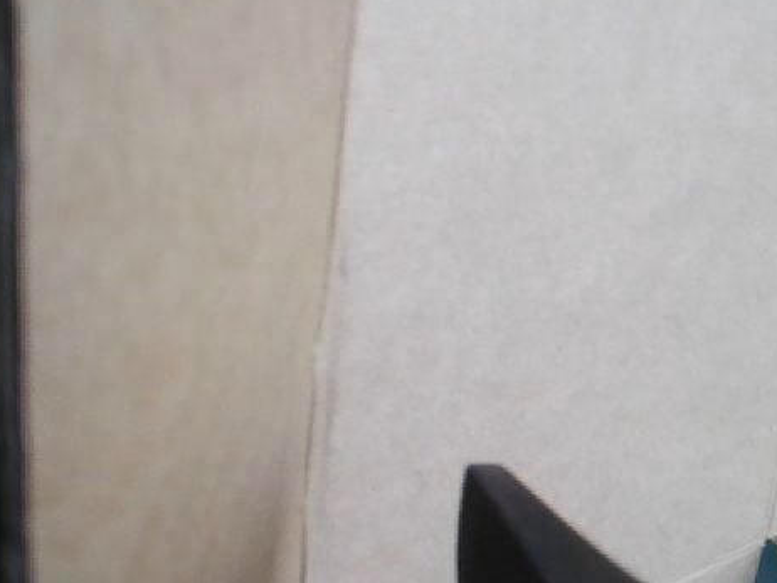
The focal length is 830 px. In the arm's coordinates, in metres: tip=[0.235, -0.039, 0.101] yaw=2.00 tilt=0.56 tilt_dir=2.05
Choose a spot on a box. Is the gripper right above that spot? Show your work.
Box: pixel (569, 205)
Where the gripper would land: (215, 456)
Error right in the image ≈ 0.086 m
Error up in the image ≈ 0.032 m
Image right, in the arm's axes = (cos(yaw), sin(yaw)) = (cos(2.00), sin(2.00)) = (-0.416, 0.909)
Image up, in the arm's axes = (-sin(yaw), cos(yaw)) = (-0.909, -0.416)
Move = error right * image right + error up * image up = 0.086 * (-0.416, 0.909) + 0.032 * (-0.909, -0.416) = (-0.065, 0.065) m
Target = tip + move = (0.235, -0.039) + (-0.065, 0.065) = (0.170, 0.026) m
Distance to move = sqrt((-0.065)^2 + 0.065^2) = 0.092 m
Lined up (within 0.02 m)? 0.092 >= 0.02, so no
